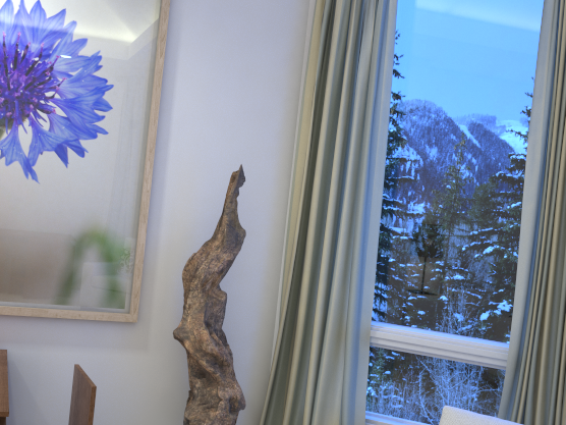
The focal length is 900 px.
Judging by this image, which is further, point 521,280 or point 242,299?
point 242,299

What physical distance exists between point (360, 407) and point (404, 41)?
1458 mm

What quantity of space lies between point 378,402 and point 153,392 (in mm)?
894

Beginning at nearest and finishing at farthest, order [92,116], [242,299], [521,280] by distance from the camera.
[521,280] < [92,116] < [242,299]

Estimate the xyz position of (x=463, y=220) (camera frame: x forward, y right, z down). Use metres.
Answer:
(3.47, 0.70, 0.03)

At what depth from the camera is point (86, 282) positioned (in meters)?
3.48

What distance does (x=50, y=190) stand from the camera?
3.42 meters

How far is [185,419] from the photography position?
133 inches

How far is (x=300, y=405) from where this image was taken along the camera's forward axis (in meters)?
3.62

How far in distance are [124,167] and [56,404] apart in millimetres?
950

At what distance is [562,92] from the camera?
10.6 feet

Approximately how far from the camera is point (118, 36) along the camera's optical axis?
3.47 metres

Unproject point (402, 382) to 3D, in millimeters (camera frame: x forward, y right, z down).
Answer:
(3500, 466, 662)

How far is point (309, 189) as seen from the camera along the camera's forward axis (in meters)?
3.67

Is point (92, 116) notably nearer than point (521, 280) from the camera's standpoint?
No

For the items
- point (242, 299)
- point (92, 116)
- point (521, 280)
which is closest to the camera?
point (521, 280)

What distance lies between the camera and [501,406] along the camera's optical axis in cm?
325

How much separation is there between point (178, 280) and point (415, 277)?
94 centimetres

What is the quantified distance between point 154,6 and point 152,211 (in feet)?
2.61

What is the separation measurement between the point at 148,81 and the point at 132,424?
1.35 metres

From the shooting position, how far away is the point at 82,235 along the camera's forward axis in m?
3.47

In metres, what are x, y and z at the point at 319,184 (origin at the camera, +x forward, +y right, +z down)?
(3.57, 0.14, -0.11)
